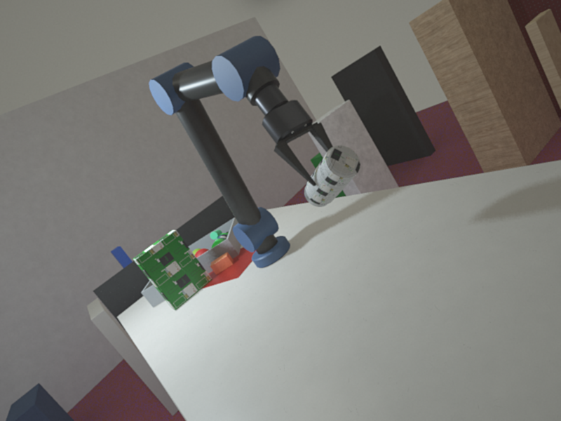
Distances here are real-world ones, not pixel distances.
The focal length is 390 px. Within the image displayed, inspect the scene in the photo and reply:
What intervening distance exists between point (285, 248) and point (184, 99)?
1.681 feet

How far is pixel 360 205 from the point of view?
1192mm

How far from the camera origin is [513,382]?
42.7cm

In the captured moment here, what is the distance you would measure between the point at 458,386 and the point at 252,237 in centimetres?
76.8

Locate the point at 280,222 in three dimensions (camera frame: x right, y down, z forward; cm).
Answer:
(-0.1, 4.8, 154.9)

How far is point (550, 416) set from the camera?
37.7cm

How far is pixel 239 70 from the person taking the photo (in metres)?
0.768

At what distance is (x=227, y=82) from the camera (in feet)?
2.671

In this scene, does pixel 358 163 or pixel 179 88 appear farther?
pixel 179 88

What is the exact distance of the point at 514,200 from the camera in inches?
29.00

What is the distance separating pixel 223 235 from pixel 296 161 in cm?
90.2

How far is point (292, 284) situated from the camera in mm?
976

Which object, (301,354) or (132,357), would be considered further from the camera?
(132,357)

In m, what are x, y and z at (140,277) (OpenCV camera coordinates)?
(-0.671, 0.321, 1.889)

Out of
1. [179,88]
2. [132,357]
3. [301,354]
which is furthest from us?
[132,357]

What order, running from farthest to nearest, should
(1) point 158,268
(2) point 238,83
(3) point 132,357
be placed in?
(3) point 132,357 > (1) point 158,268 > (2) point 238,83

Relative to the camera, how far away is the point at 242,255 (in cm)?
143.8

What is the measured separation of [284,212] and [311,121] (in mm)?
884

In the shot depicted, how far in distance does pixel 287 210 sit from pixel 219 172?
59.3cm

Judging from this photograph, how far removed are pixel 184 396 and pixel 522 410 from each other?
626 millimetres

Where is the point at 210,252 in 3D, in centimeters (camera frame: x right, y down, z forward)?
(-26.4, 15.6, 147.4)

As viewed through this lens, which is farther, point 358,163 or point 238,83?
point 238,83

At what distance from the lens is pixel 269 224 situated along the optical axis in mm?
1192
